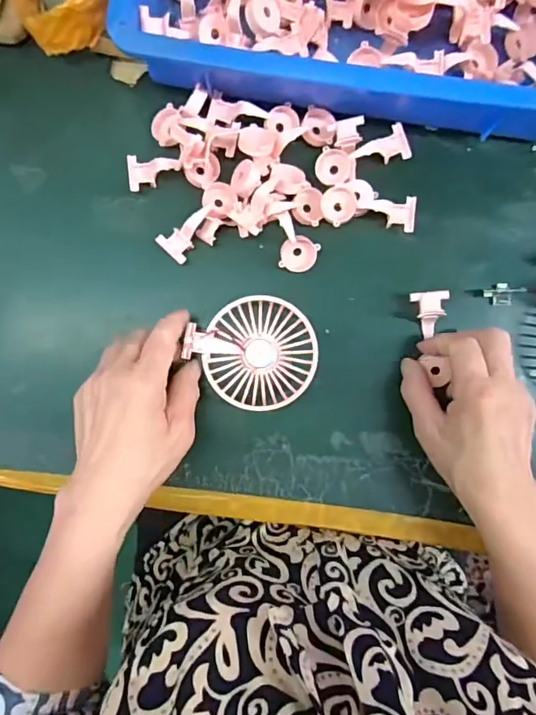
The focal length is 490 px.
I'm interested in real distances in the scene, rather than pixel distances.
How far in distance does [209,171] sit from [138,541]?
0.424 m

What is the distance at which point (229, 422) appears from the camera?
1.351 ft

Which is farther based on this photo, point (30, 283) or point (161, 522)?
point (161, 522)

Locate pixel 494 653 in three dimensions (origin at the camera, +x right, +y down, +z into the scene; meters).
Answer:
(0.129, 0.170, 0.287)

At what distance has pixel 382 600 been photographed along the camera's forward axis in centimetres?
32.9

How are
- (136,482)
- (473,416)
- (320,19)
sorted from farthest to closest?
(320,19) > (473,416) > (136,482)

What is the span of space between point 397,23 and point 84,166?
27.9cm

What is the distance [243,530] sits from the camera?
412mm

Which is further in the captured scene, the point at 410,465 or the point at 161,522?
the point at 161,522

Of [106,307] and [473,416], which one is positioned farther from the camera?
[106,307]

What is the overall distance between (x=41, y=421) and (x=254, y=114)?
1.041ft

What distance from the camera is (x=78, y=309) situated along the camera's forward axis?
429 millimetres

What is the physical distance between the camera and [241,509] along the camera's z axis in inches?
16.10

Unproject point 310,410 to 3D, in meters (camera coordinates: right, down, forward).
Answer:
(0.035, 0.045, 0.415)

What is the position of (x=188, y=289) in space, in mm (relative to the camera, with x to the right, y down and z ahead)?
(-71, -60, 426)

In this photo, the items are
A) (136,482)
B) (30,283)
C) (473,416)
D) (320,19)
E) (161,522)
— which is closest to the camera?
(136,482)

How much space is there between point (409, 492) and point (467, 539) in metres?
0.060

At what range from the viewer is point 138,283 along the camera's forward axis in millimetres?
424

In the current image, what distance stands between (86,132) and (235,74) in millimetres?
138

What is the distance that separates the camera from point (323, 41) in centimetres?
40.5

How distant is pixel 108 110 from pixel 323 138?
188 millimetres

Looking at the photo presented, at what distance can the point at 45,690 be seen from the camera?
12.47 inches

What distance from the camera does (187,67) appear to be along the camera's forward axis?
0.385m
